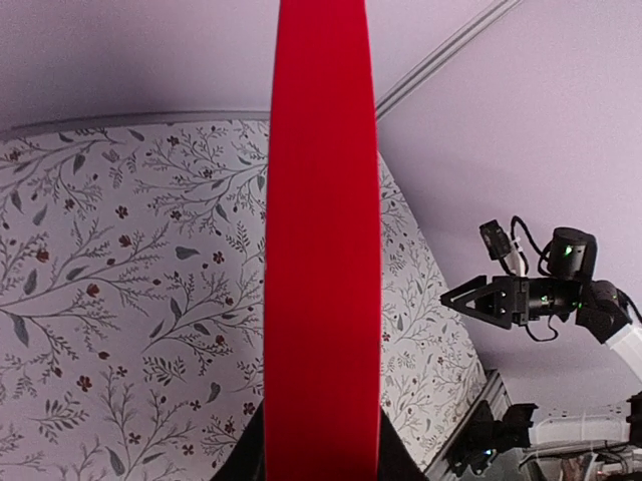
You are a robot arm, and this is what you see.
The camera depth at pixel [413, 428] is 52 centimetres.
Between pixel [451, 377] and pixel [559, 427], the one that lies farther from the camera is pixel [451, 377].
Pixel [59, 275] sits 31 centimetres from the camera.
In this photo, of pixel [37, 284] and pixel [418, 121], the one closer to the camera is pixel [37, 284].
The segment joining pixel [418, 121] and pixel [413, 428] has a length of 67 centimetres.
